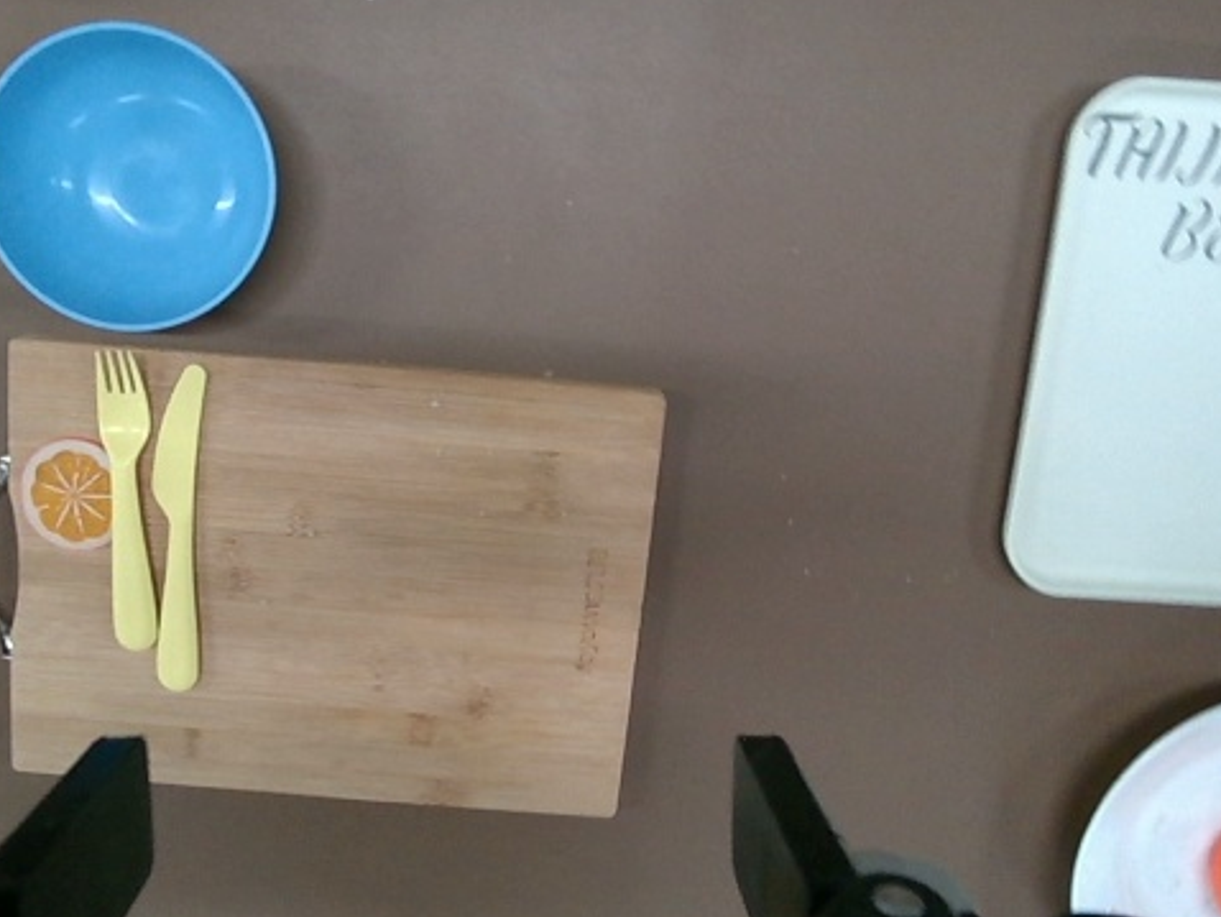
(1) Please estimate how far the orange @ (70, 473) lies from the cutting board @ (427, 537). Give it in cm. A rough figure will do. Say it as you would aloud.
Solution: eighteen centimetres
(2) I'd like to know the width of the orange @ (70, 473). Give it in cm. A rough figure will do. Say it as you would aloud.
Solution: five centimetres
